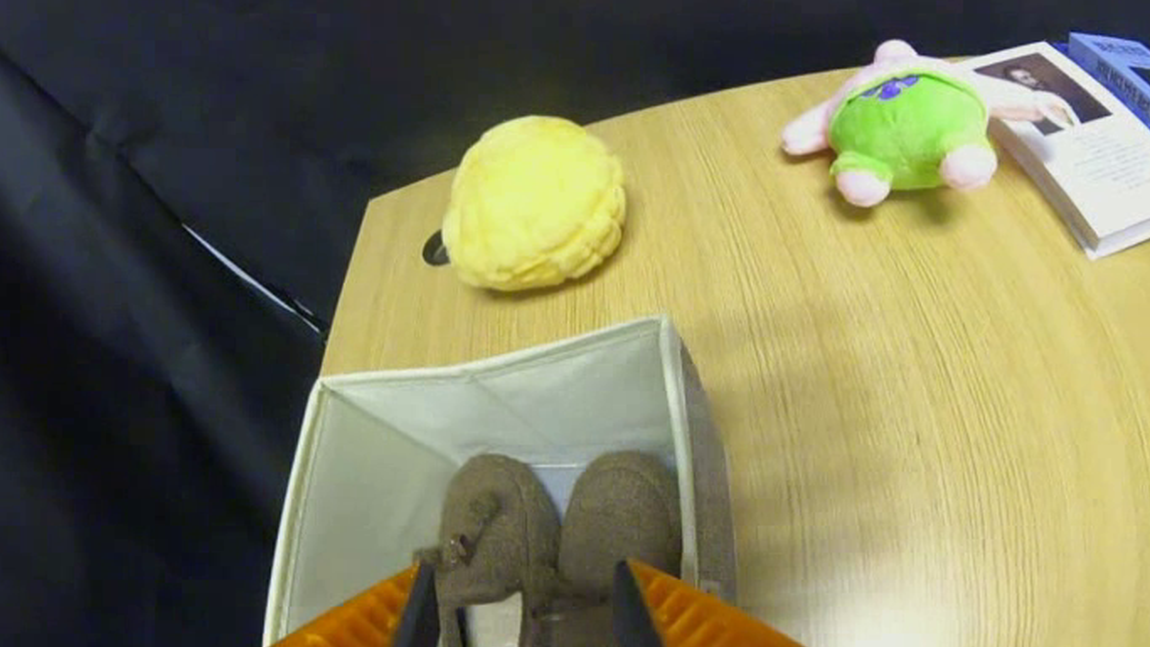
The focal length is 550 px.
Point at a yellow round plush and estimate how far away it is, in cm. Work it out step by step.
Location: (539, 182)
Edges: (448, 203), (623, 203)
Span in pixels = 623 - 448 = 175 px
True span ~ 13.6 cm
Distance = focal length * true span / span in pixels = 550 * 13.6 / 175 = 42.7 cm
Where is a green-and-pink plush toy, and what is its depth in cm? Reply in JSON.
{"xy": [905, 118], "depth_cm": 28.5}
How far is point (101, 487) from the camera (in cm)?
52.7
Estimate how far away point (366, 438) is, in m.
0.269
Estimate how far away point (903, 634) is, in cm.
21.8
